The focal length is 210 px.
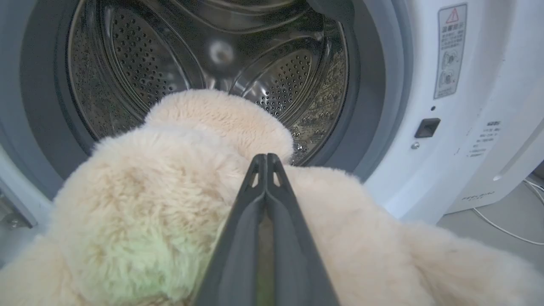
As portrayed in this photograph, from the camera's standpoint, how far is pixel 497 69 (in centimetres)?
17.1

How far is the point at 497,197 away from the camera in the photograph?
2.178ft

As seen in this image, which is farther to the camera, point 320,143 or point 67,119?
point 320,143

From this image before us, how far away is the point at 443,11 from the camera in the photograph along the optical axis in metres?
0.155

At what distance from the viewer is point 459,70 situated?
0.615 feet

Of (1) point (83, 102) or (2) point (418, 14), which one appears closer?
(2) point (418, 14)

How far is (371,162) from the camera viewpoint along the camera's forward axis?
9.13 inches

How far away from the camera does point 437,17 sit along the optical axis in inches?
6.17

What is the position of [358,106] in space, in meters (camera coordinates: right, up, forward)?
(0.102, 0.047, 0.238)

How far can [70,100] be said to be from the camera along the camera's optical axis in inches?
7.88

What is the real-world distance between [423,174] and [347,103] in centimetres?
13.1

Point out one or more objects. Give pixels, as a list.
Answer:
- perforated steel drum [140, 63]

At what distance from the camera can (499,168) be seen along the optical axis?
0.550 meters

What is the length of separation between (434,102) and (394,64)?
0.241 ft

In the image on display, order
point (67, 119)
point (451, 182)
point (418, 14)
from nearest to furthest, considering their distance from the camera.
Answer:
1. point (418, 14)
2. point (67, 119)
3. point (451, 182)

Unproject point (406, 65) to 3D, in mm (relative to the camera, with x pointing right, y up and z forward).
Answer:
(117, 71, 173)

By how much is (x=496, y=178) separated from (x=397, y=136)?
65.2 cm

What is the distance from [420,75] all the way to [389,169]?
0.372ft
